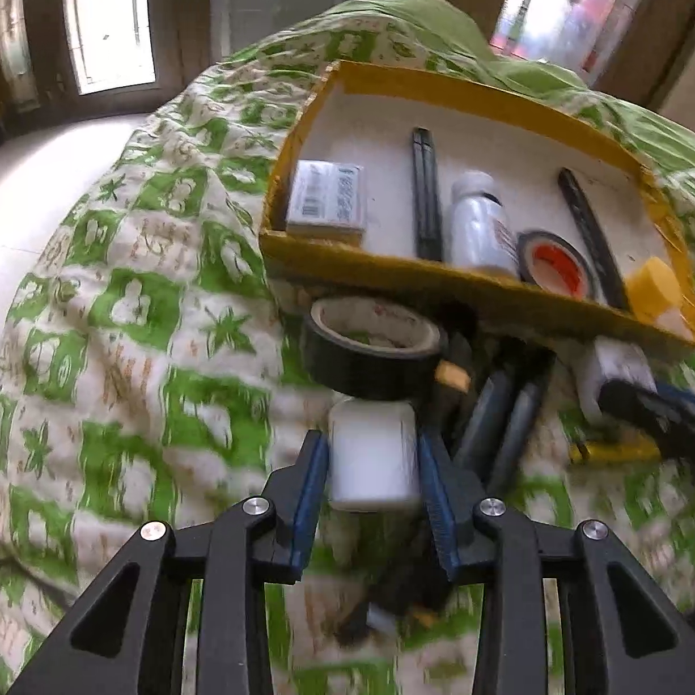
<question>If tape were laid horizontally from the left edge of the picture, which would it reach using less tape, the white bottle at x=479, y=238 or the black tape roll at x=365, y=348?</question>
<answer>the black tape roll</answer>
<question>If this photo were flipped vertically, top to bottom, would the white bottle at x=479, y=238 be on the left or right side of the black tape roll at x=365, y=348?</question>
<answer>right</answer>
